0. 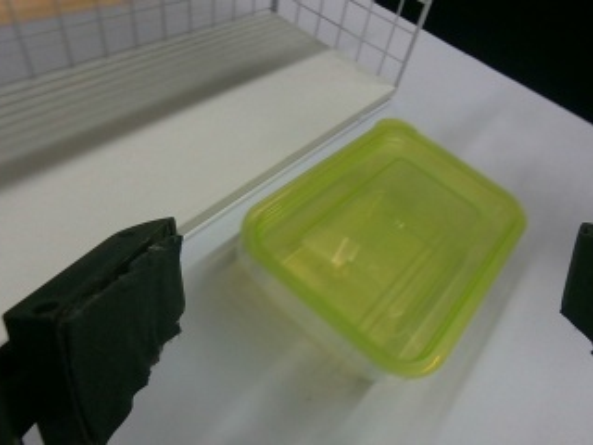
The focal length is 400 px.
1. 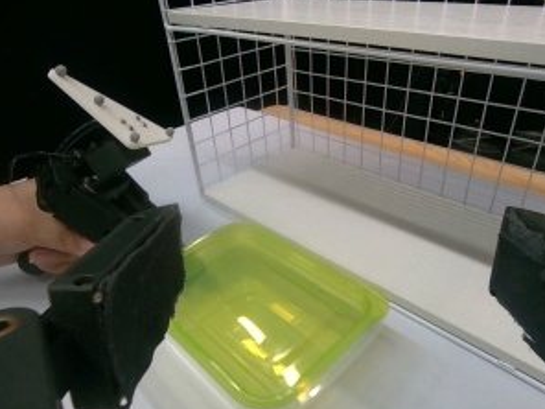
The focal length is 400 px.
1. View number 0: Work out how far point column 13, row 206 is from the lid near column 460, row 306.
~9.0 inches
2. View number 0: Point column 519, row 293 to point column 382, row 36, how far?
~13.4 inches
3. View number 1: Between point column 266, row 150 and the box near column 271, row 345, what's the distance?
~12.4 inches
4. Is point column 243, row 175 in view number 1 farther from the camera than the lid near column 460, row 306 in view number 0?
yes
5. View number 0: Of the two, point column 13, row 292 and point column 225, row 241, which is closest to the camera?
point column 13, row 292
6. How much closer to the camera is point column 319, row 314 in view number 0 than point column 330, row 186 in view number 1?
10.9 inches
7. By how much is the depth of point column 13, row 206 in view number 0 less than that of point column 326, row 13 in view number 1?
4.2 inches
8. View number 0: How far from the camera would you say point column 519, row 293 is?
~10.1 inches
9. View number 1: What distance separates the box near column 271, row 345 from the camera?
~10.7 inches
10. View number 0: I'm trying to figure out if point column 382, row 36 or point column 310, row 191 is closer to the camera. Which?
point column 310, row 191
